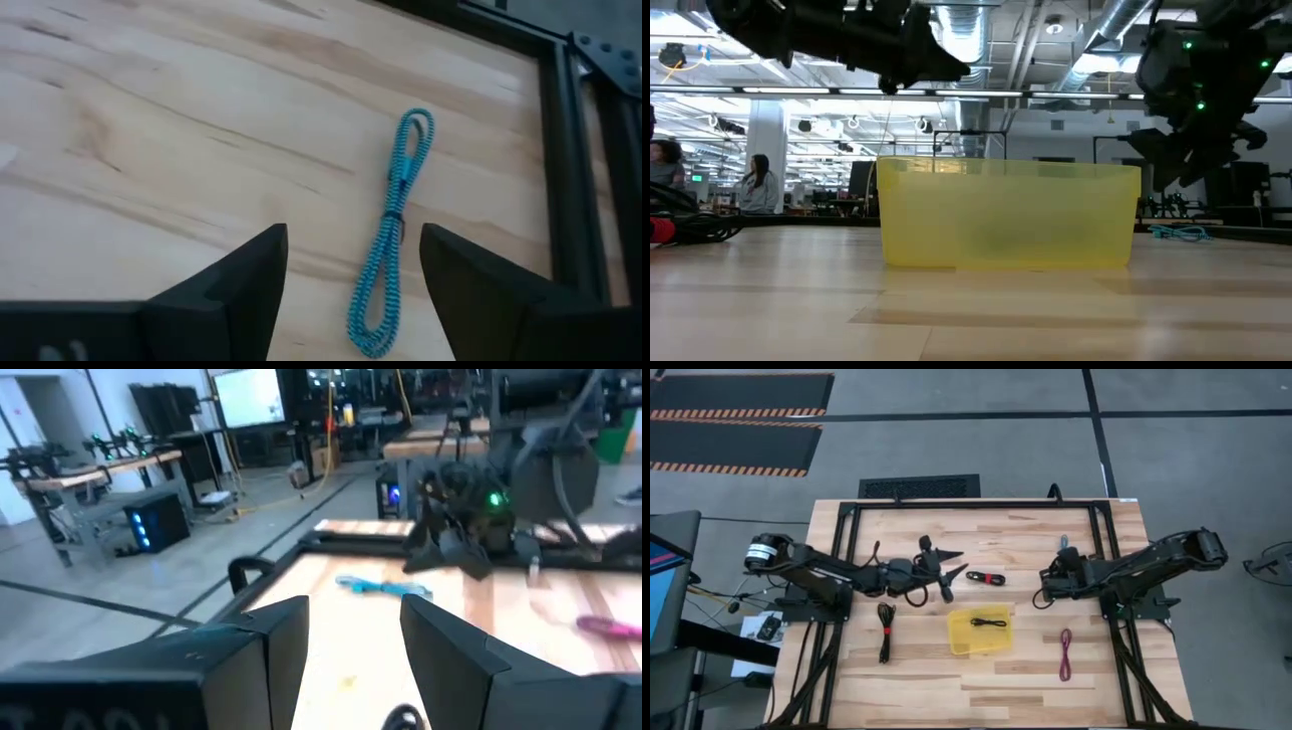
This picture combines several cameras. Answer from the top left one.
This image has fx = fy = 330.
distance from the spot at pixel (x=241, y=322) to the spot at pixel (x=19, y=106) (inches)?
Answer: 8.7 in
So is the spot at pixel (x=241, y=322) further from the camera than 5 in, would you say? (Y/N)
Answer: N
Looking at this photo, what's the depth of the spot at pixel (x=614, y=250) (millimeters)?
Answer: 211 mm
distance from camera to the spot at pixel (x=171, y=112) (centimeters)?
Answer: 21.2 cm
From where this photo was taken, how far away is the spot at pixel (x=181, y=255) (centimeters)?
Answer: 17.5 cm
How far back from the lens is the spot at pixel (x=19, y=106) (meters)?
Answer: 0.194 m
